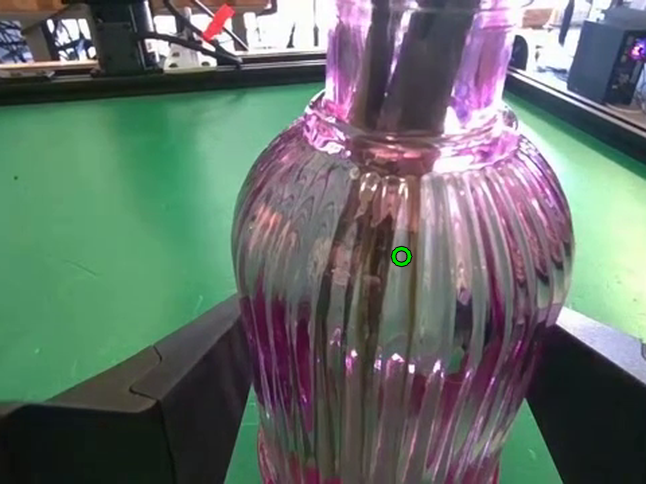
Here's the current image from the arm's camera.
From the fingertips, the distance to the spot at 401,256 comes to 5 centimetres.
